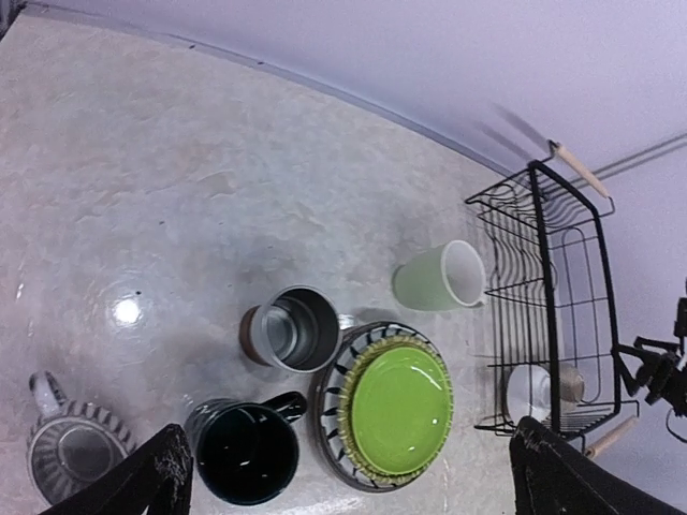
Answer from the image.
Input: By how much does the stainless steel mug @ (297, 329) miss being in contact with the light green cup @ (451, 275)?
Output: ~14 cm
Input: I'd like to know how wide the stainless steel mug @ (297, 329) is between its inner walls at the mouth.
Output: ~7 cm
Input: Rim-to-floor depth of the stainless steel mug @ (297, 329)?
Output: ~8 cm
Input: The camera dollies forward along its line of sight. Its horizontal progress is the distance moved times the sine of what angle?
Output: ~37°
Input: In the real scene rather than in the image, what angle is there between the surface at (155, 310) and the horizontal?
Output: ~0°
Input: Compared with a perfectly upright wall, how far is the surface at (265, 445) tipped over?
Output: ~32°
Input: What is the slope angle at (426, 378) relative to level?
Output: ~12°
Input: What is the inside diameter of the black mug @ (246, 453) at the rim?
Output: ~8 cm
